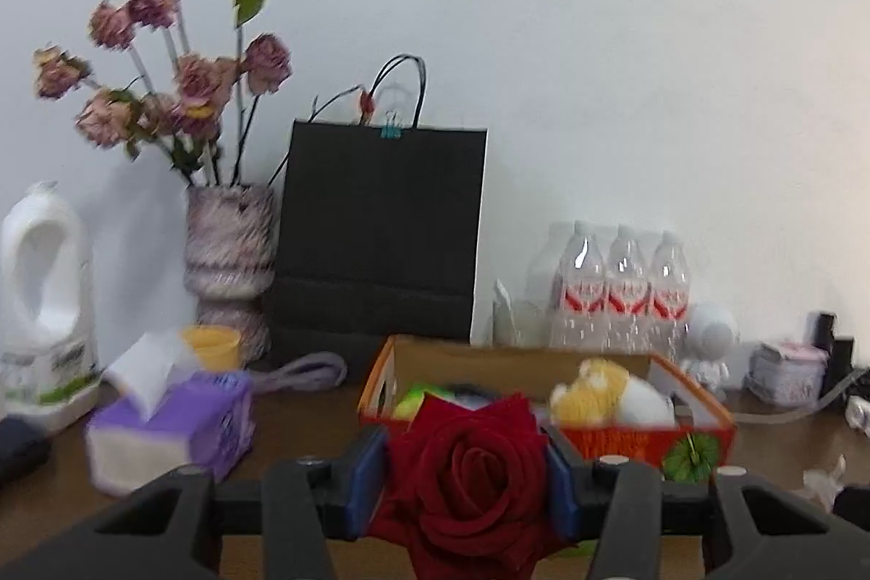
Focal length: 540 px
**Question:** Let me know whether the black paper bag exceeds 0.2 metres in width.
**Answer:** yes

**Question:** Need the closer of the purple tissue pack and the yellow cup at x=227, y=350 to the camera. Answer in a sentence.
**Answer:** Depth-wise, of the purple tissue pack and the yellow cup at x=227, y=350, the nearer is the purple tissue pack.

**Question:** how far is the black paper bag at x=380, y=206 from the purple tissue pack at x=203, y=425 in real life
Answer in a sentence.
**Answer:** As the crow flies, the purple tissue pack at x=203, y=425 to the black paper bag at x=380, y=206 is 0.365 metres.

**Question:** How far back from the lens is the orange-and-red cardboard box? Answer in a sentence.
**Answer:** As far as I can tell, the orange-and-red cardboard box is 0.436 metres from the camera.

